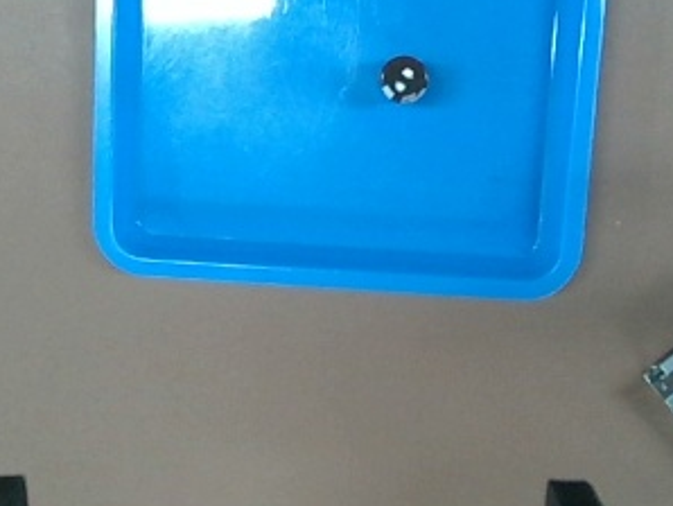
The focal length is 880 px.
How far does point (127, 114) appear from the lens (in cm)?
59.9

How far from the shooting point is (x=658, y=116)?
59.9 cm

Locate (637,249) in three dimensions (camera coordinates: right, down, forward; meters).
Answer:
(0.214, -0.003, 0.620)

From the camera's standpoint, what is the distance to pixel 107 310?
0.64 m

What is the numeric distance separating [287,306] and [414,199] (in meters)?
0.12

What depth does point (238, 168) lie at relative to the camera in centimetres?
61.5

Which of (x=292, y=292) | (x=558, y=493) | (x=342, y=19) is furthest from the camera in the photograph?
(x=292, y=292)

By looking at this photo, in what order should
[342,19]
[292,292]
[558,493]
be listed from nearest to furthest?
[558,493]
[342,19]
[292,292]

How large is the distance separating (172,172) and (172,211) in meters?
0.03

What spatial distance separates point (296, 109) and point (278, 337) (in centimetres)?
16.6

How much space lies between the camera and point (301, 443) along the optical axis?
2.161 feet

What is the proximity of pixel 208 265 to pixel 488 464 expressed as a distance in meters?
0.25

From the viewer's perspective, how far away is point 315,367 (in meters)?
0.65

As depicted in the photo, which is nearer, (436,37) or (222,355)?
(436,37)

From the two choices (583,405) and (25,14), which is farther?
(583,405)

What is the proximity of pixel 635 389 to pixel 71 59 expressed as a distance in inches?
18.41

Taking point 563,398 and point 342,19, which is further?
point 563,398

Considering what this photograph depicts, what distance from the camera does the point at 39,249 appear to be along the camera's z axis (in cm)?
63.4

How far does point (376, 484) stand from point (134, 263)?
0.24m

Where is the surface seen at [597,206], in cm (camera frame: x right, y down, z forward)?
(18.4, -3.3, 61.4)

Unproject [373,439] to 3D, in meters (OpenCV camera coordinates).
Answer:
(0.028, 0.137, 0.656)

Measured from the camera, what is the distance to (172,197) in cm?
62.2

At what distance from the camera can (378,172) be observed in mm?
613
